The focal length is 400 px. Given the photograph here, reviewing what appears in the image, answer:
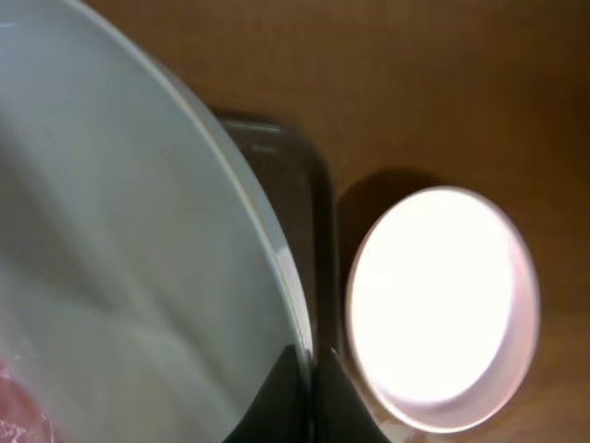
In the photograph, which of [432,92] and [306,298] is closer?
[306,298]

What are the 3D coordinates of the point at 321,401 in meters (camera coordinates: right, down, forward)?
(0.005, 0.030, 0.067)

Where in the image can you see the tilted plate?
[79, 222]

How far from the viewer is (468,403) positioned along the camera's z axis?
0.329 m

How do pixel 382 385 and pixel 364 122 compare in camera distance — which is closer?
pixel 382 385

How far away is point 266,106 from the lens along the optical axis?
32.5cm

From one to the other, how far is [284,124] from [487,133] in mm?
237

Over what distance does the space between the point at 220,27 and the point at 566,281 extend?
1.417 feet

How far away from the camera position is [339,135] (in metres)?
0.346

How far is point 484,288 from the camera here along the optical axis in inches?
14.51

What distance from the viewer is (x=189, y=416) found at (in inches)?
4.59

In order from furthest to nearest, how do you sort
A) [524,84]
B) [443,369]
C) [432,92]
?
[524,84] > [432,92] > [443,369]

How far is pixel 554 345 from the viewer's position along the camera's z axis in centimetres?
39.8

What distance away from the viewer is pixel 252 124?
30.5 cm

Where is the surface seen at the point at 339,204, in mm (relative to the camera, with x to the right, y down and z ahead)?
(38, -14, 331)

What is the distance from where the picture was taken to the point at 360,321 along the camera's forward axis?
312 mm

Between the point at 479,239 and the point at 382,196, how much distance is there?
0.104 m

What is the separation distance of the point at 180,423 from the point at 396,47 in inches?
15.28
